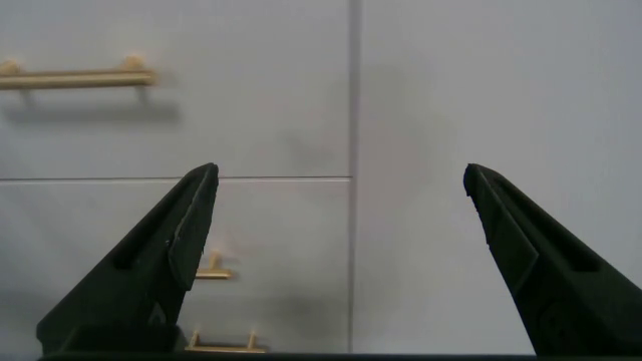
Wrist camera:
Query: Need to know the nearer one: the surface at column 431, row 60 or the surface at column 341, row 160. Answer in a sentence.
Result: The surface at column 431, row 60 is nearer the lens.
Query: Based on this photo, what's the distance between the surface at column 103, row 76 and the surface at column 341, row 160? Tell me briefly.
Result: Roughly 7.6 inches in a straight line.
Query: Tell me the distance from the camera to the surface at column 388, row 41. Tell me briefly.
Result: About 9.1 inches.
Query: Order the surface at column 412, row 87 and the surface at column 103, row 76 by distance to the camera: which is closest? Answer in a sentence.
Result: It's the surface at column 103, row 76.
Query: Determine the distance from the surface at column 431, row 60 to the surface at column 388, row 41. Answer in a sentence.
Result: My estimate is 1.5 inches.
Query: In this picture, how far from the camera is the surface at column 503, row 33? Tell me briefly.
Result: Somewhere near 9.0 inches.
